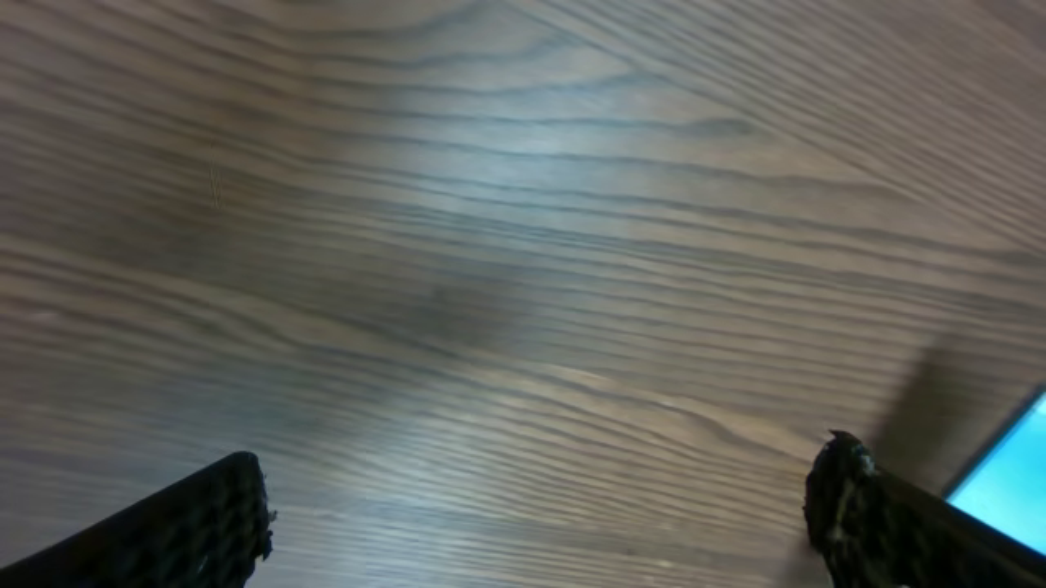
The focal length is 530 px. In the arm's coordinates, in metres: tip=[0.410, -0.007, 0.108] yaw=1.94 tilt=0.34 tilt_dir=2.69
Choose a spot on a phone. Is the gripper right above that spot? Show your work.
Phone: pixel (997, 492)
Where the gripper would land: (447, 320)
Error right in the picture: about 0.308 m
Error up in the picture: about -0.119 m
Picture right, in the arm's axes = (cos(yaw), sin(yaw)) = (cos(1.94), sin(1.94)) = (-0.361, 0.933)
Picture up, in the arm's axes = (-sin(yaw), cos(yaw)) = (-0.933, -0.361)
Move = error right * picture right + error up * picture up = 0.308 * (-0.361, 0.933) + (-0.119) * (-0.933, -0.361) = (0.000, 0.330) m
Target = tip + move = (0.410, -0.007) + (0.000, 0.330) = (0.410, 0.323) m
Distance to move = sqrt(0.000^2 + 0.330^2) = 0.330 m
Lined up (within 0.02 m)? 0.330 >= 0.02, so no
